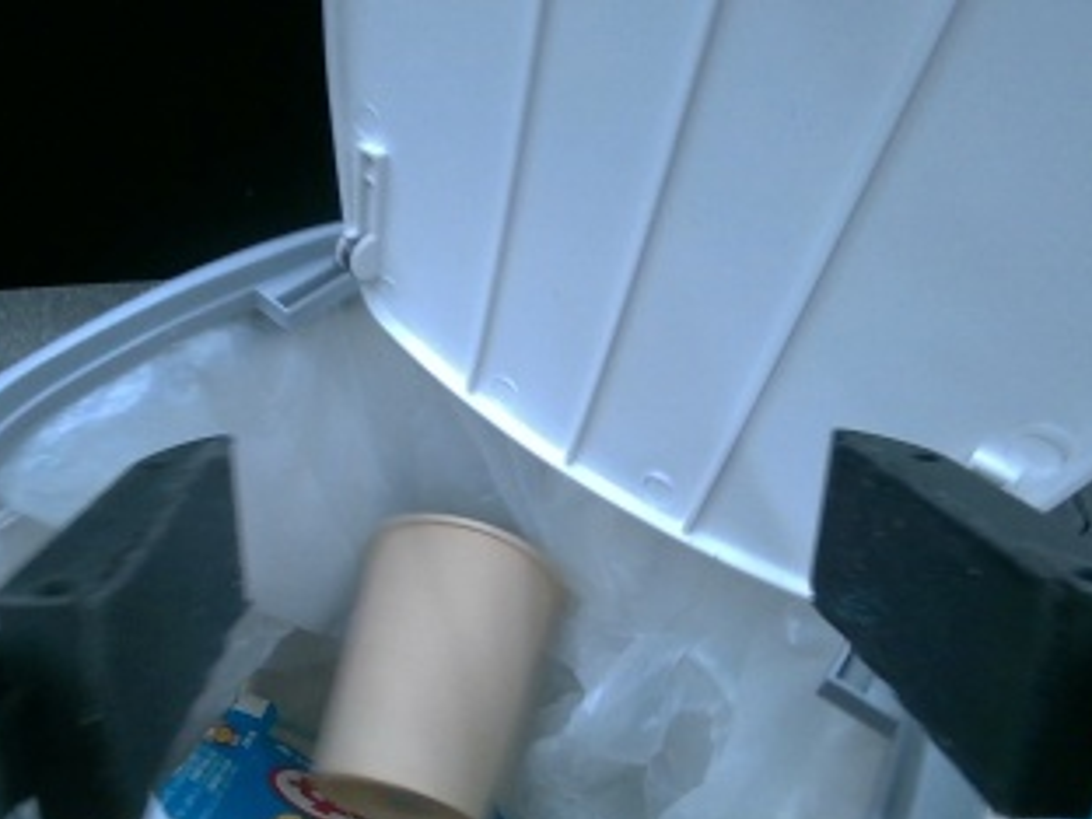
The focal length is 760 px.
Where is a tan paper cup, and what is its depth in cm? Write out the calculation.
Pixel: (463, 589)
Edges: (346, 647), (527, 703)
Apparent size = √((527 - 346)² + (703 - 647)²) = 189 px
Real size ≈ 5.9 cm
Depth = focal length × real size / apparent size = 760 × 5.9 / 189 = 23.7 cm
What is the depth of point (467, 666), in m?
0.227
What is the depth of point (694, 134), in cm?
13.5
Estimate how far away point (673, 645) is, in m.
0.211
